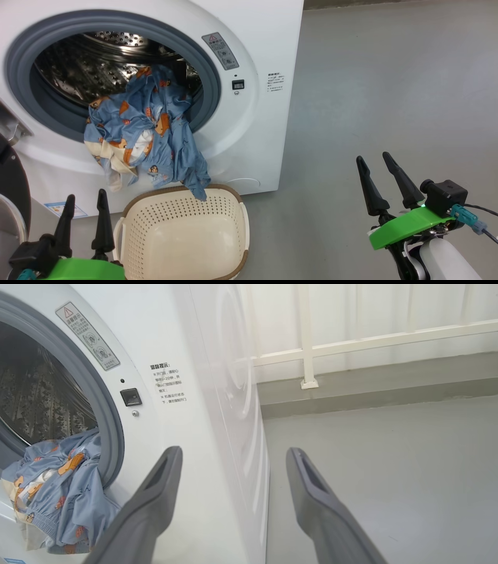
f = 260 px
(1) Compute the depth of the washing machine at [200, 316] in camera coordinates. Report lengths in cm. Round it.
Solution: 29
(2) Is distance camera to the white railing at [409, 334] smaller than 46 cm? Write 1 for yes and 0 for no.
Solution: 0
(3) If I'm looking through this camera, how far away is the surface at [139, 532]? Report lengths in cm. Round it.
Solution: 7
(4) For the log: distance between the washing machine at [200, 316] and the white railing at [409, 334]? Report lengths in cm. Round it.
Solution: 95
(5) Can you see whether the surface at [169, 417] or the surface at [319, 346] is farther from the camera?
Solution: surface at [319, 346]
(6) Which has the larger distance to the camera, the surface at [386, 529] or the surface at [88, 293]?
Solution: surface at [386, 529]
